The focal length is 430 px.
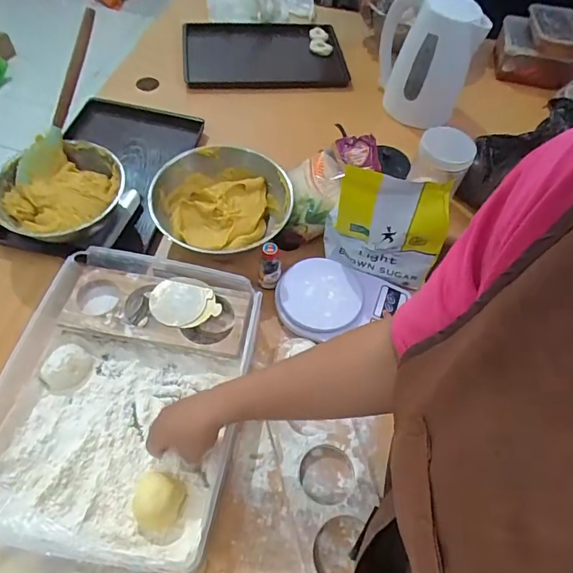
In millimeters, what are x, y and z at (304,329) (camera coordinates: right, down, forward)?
(26, 61, 624)

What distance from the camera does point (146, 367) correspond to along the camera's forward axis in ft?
1.957

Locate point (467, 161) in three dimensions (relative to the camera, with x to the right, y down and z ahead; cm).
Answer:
(29.6, -20.5, 70.8)

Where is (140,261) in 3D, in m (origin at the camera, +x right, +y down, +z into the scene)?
(-0.214, -0.036, 0.631)

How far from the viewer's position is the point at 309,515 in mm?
507

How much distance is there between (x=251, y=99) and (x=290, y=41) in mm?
171

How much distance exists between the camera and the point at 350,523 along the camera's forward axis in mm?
521

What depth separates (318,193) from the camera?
2.219 feet

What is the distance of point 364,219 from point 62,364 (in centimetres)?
45.1

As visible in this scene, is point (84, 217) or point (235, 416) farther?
point (84, 217)

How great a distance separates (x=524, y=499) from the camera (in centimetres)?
19.7

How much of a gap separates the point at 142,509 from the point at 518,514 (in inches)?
16.09

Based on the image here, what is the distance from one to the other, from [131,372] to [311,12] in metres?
0.976

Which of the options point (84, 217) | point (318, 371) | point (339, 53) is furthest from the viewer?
point (339, 53)

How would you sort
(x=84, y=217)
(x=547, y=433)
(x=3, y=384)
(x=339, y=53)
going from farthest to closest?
1. (x=339, y=53)
2. (x=84, y=217)
3. (x=3, y=384)
4. (x=547, y=433)

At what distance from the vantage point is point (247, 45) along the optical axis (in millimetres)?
1054

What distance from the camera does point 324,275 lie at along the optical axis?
2.181 ft

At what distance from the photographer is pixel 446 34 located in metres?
0.816

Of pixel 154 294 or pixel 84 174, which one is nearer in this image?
pixel 154 294

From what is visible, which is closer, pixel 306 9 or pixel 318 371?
pixel 318 371

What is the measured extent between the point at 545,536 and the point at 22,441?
1.841 ft

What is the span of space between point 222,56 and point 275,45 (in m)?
0.148

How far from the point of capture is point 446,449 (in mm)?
236
